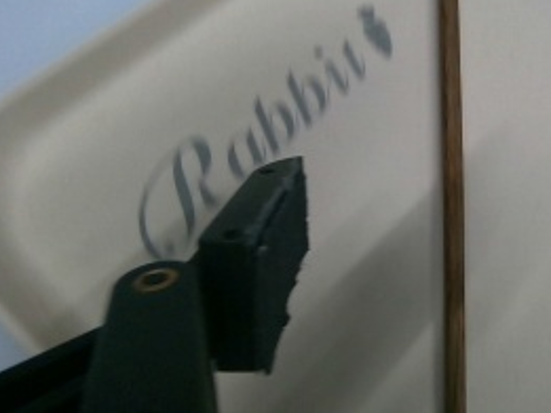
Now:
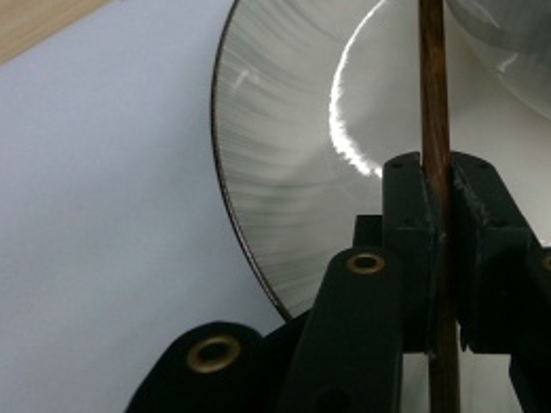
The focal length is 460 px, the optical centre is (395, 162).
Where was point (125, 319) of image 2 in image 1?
out of view
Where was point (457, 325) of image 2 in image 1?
on the gripper
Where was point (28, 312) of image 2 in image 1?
out of view
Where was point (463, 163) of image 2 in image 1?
on the gripper
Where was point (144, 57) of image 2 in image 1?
out of view
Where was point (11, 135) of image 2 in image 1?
out of view
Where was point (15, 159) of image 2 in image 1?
out of view
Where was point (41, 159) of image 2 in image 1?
out of view
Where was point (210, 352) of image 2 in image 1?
on the gripper
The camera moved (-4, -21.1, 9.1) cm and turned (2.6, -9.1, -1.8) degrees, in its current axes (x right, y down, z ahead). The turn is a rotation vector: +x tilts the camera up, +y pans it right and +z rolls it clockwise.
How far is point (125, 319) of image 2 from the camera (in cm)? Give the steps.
Same point in image 1: out of view, so can't triangulate
Depth ≈ 12.1 cm
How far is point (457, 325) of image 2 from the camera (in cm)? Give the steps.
Same point in image 1: it moves with the camera, so can't triangulate
Depth ≈ 8.3 cm
